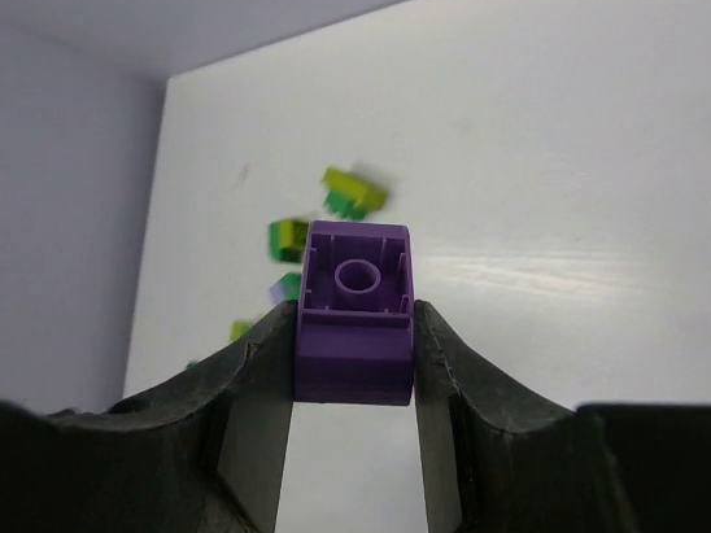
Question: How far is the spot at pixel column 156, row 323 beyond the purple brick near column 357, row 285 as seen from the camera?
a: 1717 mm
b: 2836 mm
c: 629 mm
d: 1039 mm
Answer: c

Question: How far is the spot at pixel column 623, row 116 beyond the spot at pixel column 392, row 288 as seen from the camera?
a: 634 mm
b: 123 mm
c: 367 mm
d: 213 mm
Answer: d

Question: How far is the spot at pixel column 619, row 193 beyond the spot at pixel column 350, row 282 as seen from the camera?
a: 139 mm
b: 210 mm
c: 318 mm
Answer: b

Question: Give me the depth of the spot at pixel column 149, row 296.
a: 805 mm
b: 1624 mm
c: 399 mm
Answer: a

